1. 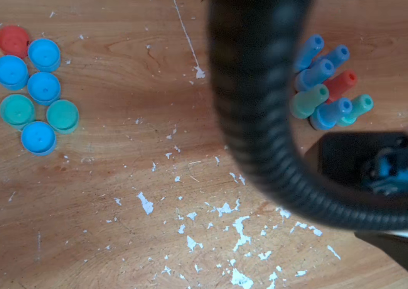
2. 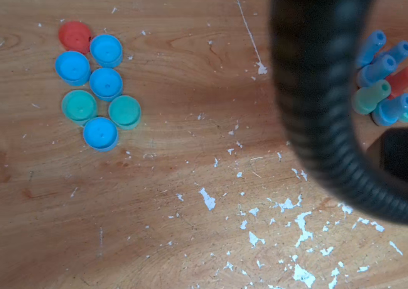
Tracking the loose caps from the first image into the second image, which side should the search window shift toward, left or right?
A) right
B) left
A)
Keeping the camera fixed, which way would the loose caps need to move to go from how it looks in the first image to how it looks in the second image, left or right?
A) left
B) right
B)
